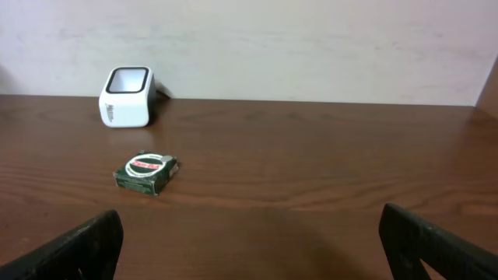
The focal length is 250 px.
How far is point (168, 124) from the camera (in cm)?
50.5
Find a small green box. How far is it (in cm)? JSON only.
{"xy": [144, 175], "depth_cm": 32.8}
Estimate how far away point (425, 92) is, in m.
0.595
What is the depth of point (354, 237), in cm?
28.2
